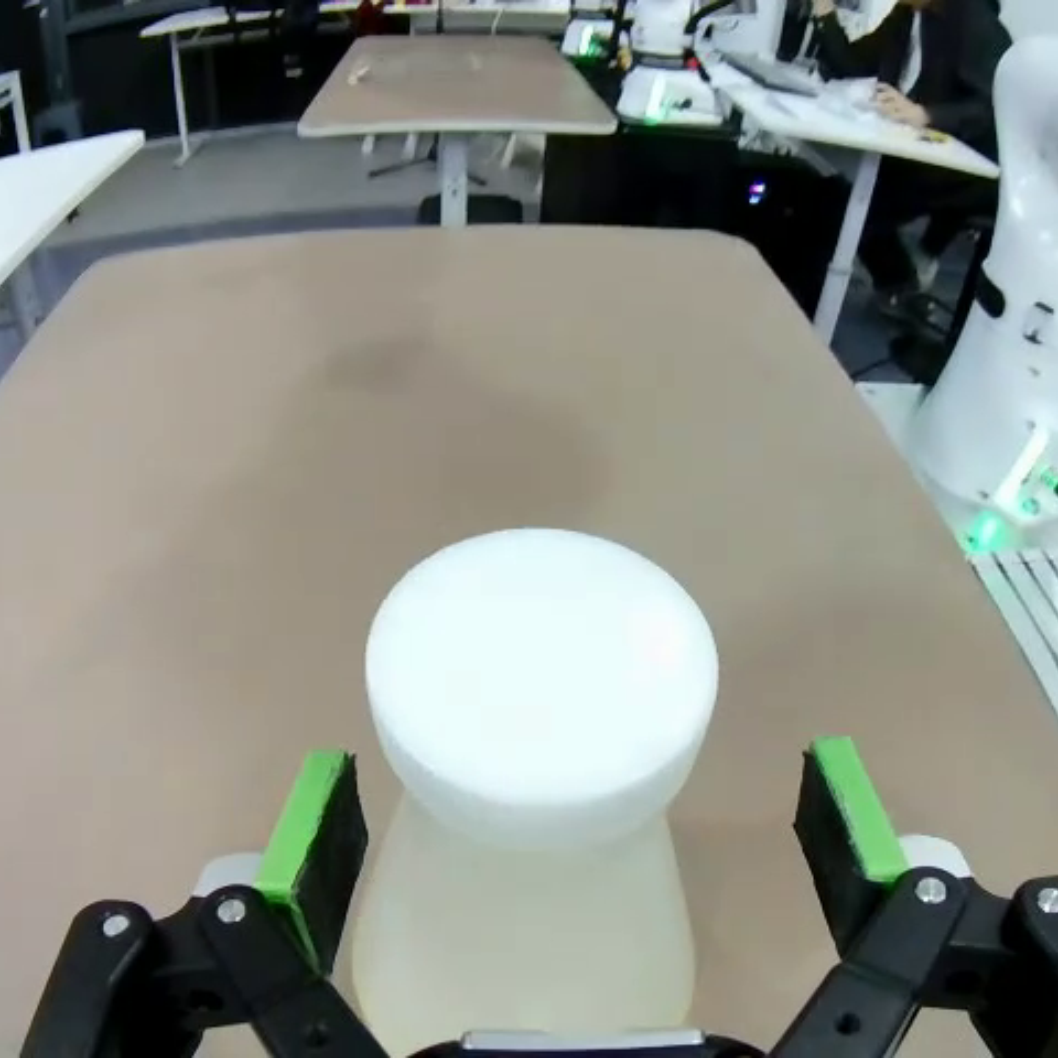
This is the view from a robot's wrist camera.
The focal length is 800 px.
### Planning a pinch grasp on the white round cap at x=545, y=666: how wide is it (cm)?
4.8 cm

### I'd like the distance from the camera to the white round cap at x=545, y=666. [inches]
4.2 in

